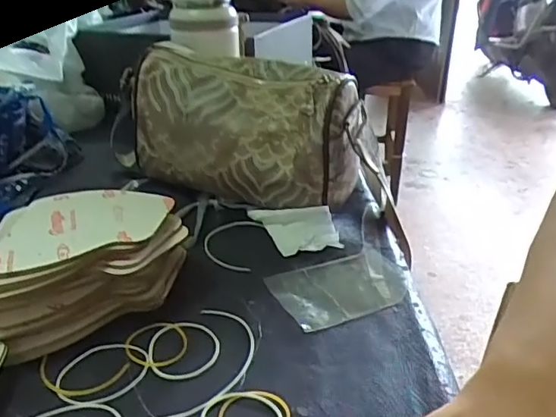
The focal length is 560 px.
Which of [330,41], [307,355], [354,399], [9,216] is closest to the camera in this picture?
[354,399]

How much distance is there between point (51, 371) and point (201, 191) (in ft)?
0.824

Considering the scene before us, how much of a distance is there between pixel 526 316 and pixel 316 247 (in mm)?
287

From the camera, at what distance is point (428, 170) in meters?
2.725

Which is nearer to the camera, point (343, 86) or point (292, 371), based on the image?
point (292, 371)

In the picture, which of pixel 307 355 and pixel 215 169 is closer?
pixel 307 355

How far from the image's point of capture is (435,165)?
9.210 ft

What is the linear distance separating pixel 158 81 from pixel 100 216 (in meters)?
0.184

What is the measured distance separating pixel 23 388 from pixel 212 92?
320 mm

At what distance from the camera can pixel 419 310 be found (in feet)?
1.462

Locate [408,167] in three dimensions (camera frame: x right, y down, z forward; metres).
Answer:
(0.634, -0.201, 2.712)

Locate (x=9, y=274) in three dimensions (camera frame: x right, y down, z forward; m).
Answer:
(-0.180, 0.044, 0.373)

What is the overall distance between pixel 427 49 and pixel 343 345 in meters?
2.518

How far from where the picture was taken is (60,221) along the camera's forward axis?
0.434 m

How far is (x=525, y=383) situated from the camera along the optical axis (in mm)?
202

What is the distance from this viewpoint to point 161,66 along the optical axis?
57.1 cm

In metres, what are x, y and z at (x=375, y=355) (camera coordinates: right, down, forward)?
(0.070, 0.105, 0.398)

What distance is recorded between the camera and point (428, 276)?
1792mm

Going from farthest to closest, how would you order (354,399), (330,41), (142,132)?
(330,41), (142,132), (354,399)

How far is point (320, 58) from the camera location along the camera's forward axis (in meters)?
1.218

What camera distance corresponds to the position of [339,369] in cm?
38.4

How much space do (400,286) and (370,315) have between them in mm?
48
